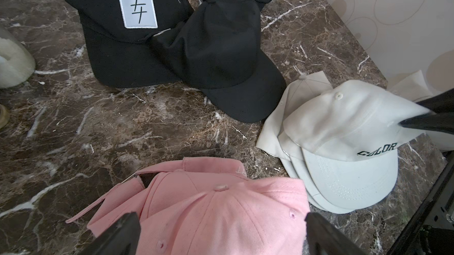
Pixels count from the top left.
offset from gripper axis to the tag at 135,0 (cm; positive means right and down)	-13, -13
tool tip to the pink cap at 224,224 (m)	0.04
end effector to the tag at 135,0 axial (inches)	10
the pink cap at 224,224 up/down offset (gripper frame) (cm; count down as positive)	4
